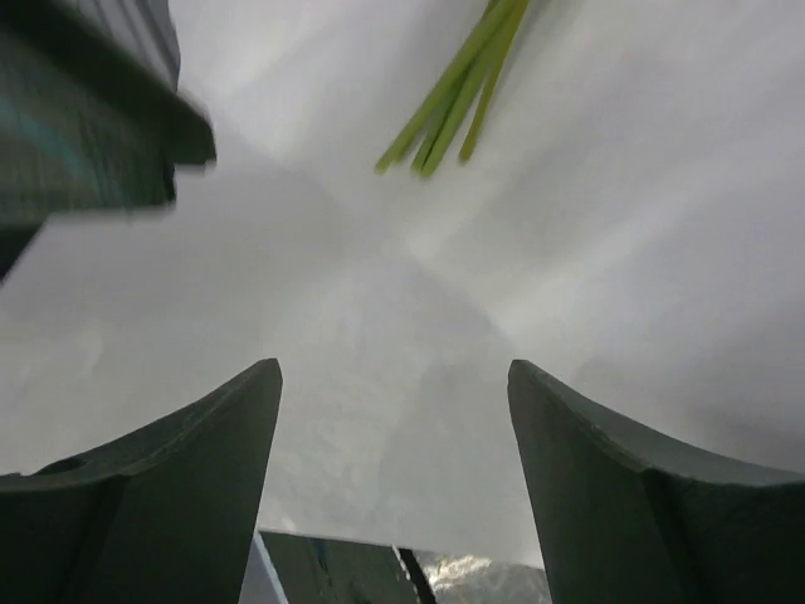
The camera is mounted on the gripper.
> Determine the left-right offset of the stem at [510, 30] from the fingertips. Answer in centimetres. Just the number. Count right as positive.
+4.6
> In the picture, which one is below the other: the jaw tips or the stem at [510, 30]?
the jaw tips
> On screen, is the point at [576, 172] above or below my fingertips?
above
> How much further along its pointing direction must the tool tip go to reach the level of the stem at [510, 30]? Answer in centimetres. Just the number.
12.5
